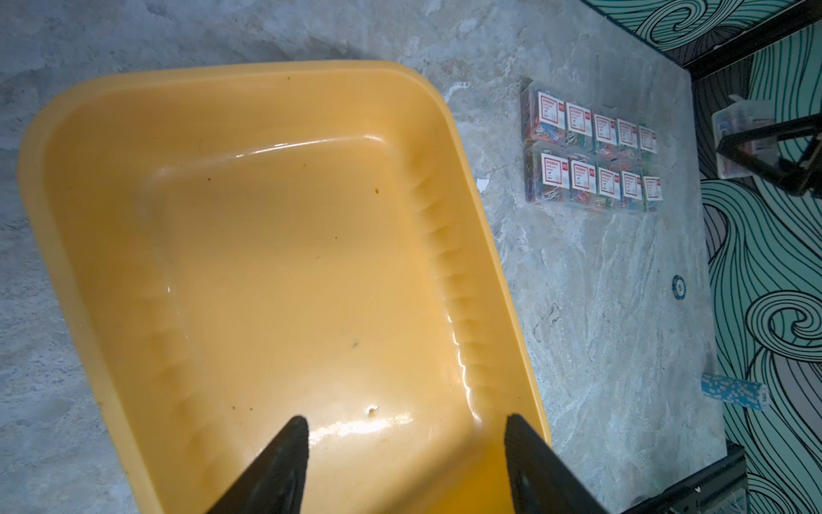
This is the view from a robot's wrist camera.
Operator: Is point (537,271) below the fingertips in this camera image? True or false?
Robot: false
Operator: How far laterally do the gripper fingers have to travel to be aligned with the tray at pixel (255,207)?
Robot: left: 12.0 centimetres
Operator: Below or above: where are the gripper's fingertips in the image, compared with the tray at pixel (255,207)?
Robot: below
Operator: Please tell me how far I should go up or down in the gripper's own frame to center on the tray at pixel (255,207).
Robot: up: 2.1 centimetres
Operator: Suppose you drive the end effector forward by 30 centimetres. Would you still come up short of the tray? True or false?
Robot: false
